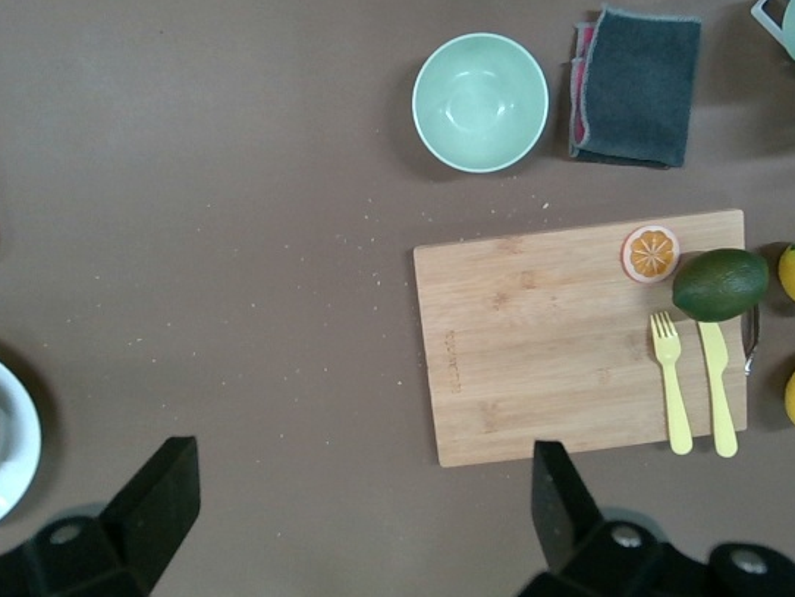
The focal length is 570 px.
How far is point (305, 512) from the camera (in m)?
0.625
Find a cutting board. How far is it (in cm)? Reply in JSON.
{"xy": [568, 349], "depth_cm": 57.9}
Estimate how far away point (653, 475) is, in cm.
61.6
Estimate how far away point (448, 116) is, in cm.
53.7
